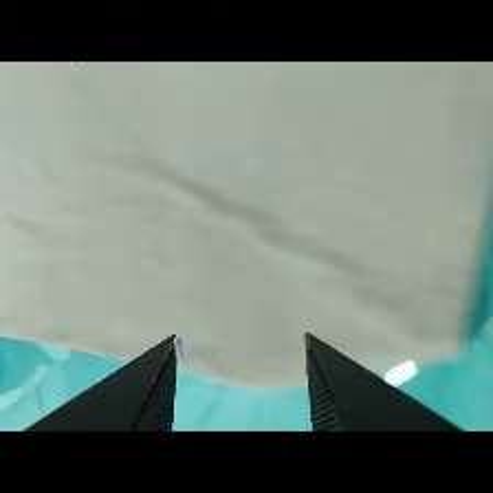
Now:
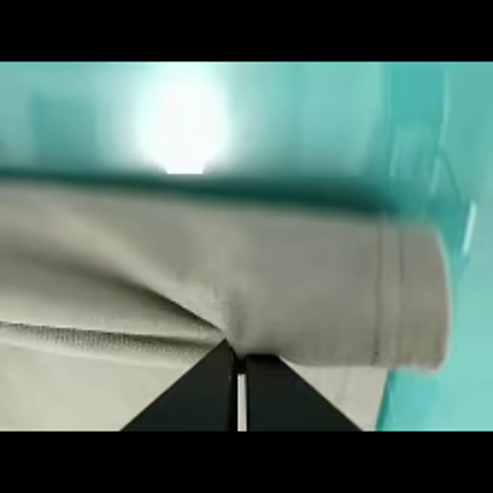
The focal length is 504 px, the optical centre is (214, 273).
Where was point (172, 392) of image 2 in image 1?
on the gripper
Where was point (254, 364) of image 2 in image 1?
on the gripper
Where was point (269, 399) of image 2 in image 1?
on the gripper
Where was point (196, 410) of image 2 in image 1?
on the gripper
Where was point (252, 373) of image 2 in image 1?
on the gripper
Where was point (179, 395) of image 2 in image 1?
on the gripper
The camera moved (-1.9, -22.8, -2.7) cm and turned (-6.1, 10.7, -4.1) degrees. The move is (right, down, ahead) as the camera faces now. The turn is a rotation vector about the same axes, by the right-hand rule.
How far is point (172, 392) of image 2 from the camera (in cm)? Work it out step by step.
Same point in image 1: it moves with the camera, so can't triangulate
Depth by eye ≈ 12.2 cm
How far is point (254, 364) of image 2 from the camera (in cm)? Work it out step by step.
Same point in image 1: it moves with the camera, so can't triangulate
Depth by eye ≈ 14.3 cm
